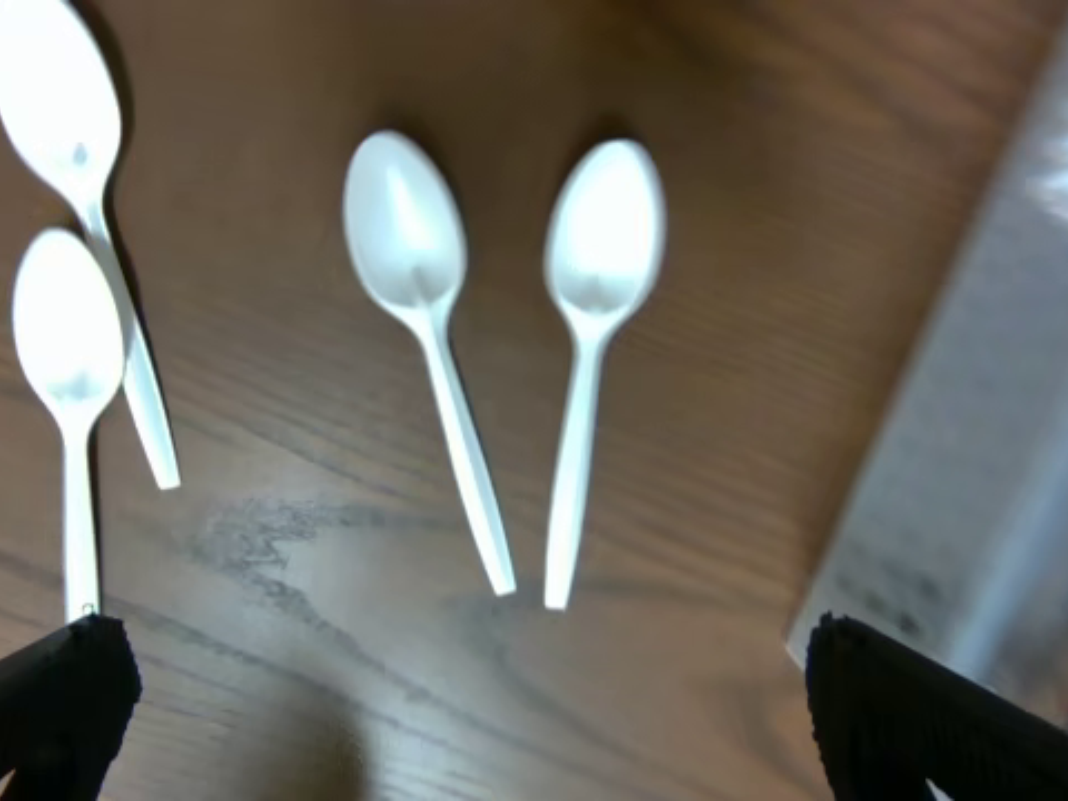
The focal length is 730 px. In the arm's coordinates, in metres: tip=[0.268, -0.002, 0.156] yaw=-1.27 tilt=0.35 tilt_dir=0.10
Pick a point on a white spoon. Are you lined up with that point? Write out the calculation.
White spoon: pixel (67, 332)
Where the gripper would land: (426, 440)
Offset right in the picture ≈ -0.120 m
Offset up in the picture ≈ 0.038 m
Picture right, in the arm's axes = (cos(yaw), sin(yaw)) = (cos(-1.27), sin(-1.27)) = (0.296, -0.955)
Picture up, in the arm's axes = (-sin(yaw), cos(yaw)) = (0.955, 0.296)
Move = offset right × picture right + offset up × picture up = -0.120 × (0.296, -0.955) + 0.038 × (0.955, 0.296) = (0.001, 0.126) m
Target = tip + move = (0.268, -0.002) + (0.001, 0.126) = (0.269, 0.124) m
Distance to move = √(0.001² + 0.126²) = 0.126 m
Lined up (within 0.02 m)? 0.126 ≥ 0.02, so no
